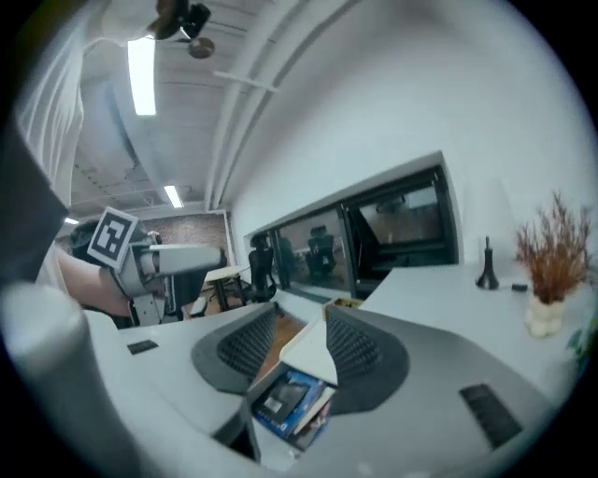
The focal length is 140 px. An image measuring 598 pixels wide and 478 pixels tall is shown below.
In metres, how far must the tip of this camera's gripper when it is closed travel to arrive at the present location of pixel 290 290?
2.382

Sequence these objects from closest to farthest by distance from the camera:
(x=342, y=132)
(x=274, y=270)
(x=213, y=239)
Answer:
(x=342, y=132), (x=274, y=270), (x=213, y=239)

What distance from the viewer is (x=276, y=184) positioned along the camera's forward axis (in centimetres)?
171.0

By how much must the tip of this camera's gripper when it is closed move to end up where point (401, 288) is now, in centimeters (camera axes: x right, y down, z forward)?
(44.8, 18.1, 41.3)

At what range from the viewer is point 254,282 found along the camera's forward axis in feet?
5.403

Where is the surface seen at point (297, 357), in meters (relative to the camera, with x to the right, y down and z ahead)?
(-0.007, 0.244, 0.230)

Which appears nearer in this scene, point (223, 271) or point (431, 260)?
point (431, 260)

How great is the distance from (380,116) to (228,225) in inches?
160.29

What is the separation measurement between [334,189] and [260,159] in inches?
59.05

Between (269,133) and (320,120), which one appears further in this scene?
(269,133)

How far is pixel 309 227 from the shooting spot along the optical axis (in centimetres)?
181.4

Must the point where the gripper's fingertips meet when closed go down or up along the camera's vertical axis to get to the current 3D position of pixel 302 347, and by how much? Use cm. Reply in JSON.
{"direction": "down", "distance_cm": 18.8}

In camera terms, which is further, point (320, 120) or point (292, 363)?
point (320, 120)

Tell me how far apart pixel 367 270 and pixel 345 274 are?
9.94 inches

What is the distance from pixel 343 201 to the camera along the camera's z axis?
1.316 m

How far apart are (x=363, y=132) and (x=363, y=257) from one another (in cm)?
114.8

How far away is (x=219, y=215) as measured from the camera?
12.371 feet

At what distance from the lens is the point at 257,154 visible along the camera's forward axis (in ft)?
6.589

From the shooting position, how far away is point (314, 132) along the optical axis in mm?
1098

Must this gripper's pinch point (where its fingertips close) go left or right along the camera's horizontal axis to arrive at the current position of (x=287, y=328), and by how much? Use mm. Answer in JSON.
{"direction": "left", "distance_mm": 150}

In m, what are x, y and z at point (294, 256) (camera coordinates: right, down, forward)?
(-0.096, 0.323, 2.188)

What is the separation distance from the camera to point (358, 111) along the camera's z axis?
763 millimetres

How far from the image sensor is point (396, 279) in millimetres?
621

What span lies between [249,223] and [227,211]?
5.400 ft

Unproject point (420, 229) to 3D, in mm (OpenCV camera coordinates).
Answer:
(1061, -58, 1020)

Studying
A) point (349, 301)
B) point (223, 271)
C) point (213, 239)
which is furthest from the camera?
point (213, 239)

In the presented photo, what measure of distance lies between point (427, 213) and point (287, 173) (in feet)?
4.708
